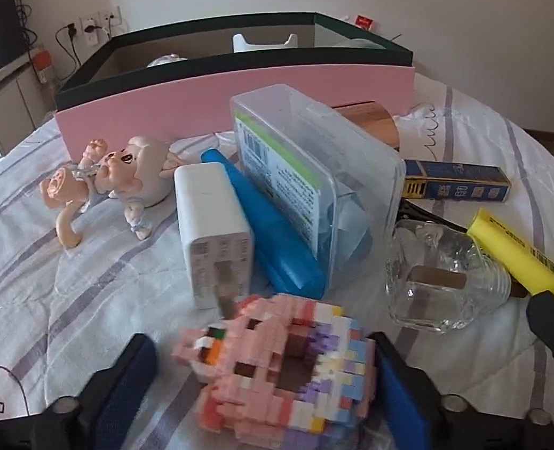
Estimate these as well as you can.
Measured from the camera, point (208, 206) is 0.117 meters away.
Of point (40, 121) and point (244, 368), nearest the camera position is point (244, 368).
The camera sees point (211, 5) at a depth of 1.092 meters.
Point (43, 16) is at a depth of 0.888 meters.
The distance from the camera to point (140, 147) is 0.162 meters.
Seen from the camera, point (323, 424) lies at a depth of 0.077 meters.
